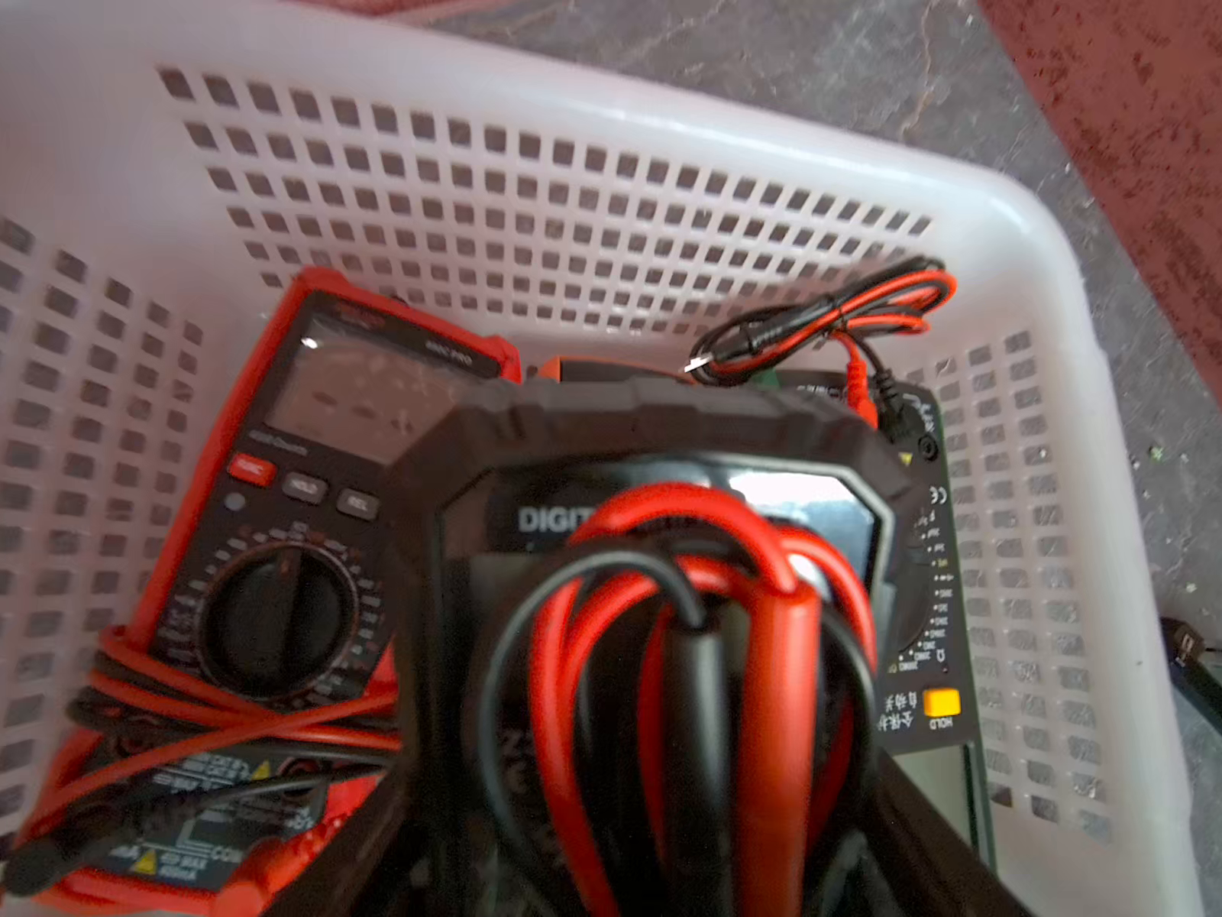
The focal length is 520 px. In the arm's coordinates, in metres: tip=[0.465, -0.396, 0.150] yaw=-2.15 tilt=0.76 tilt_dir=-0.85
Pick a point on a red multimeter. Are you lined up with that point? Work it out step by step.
Red multimeter: at (289, 492)
Spot straight below the gripper: (580, 686)
Offset right in the image ≈ -0.089 m
Offset up in the image ≈ 0.054 m
Image right, in the arm's axes = (cos(yaw), sin(yaw)) = (cos(-2.15), sin(-2.15)) = (-0.547, -0.837)
Image up, in the arm's axes = (-sin(yaw), cos(yaw)) = (0.837, -0.547)
Move = offset right · image right + offset up · image up = -0.089 · (-0.547, -0.837) + 0.054 · (0.837, -0.547) = (0.094, 0.045) m
New position = tip + move = (0.465, -0.396) + (0.094, 0.045) = (0.559, -0.351) m
Distance to move = √(0.094² + 0.045²) = 0.104 m
Lined up (within 0.02 m)? 0.104 ≥ 0.02, so no
